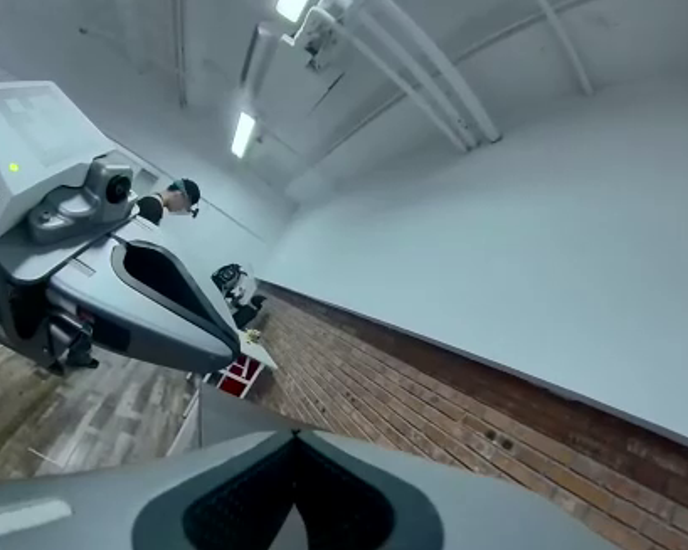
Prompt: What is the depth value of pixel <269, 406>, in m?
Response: Approx. 1.93 m.

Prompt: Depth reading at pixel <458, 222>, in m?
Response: Approx. 1.41 m.

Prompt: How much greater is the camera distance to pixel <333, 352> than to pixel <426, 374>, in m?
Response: Approx. 0.62 m.

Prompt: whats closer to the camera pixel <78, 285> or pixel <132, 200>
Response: Pixel <78, 285>.

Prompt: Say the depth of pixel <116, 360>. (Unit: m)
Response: Approx. 1.63 m.

